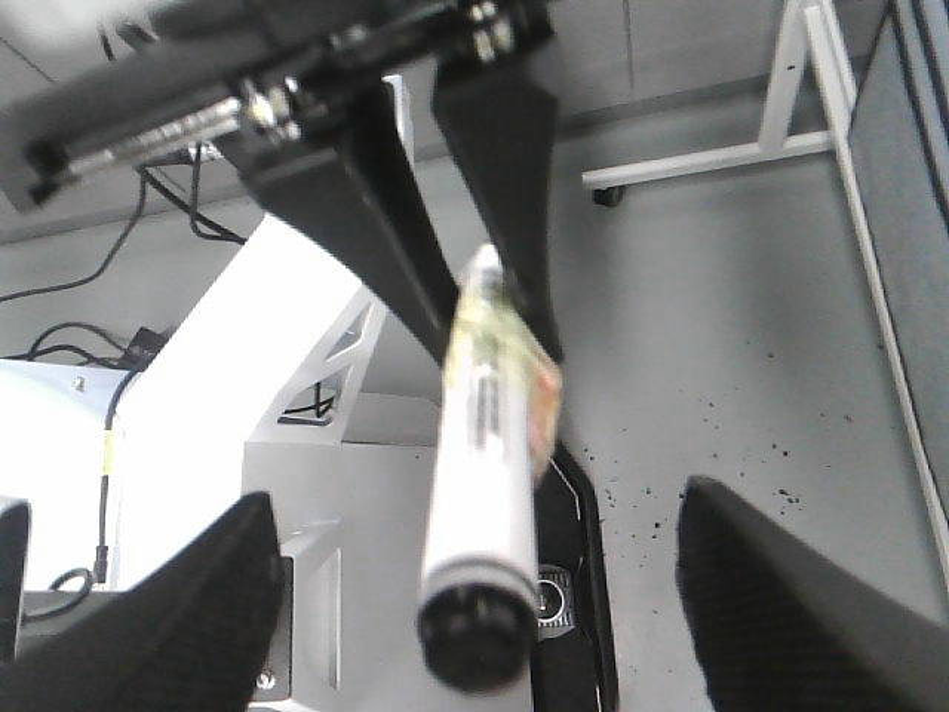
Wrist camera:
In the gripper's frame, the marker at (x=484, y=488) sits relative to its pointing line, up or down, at 1.9 centimetres up.
